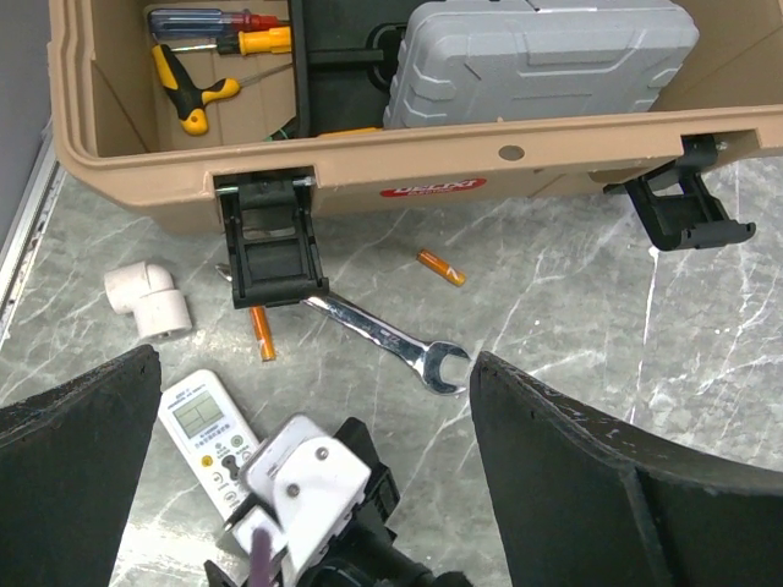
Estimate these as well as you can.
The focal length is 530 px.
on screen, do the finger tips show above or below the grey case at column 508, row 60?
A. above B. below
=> B. below
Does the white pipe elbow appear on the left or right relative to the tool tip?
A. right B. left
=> B. left
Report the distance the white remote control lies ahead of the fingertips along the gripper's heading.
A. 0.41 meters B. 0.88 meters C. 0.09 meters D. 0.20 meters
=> C. 0.09 meters
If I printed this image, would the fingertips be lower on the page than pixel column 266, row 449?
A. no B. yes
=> A. no
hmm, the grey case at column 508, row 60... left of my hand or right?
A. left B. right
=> B. right
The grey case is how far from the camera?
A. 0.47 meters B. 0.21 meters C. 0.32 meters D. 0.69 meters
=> C. 0.32 meters
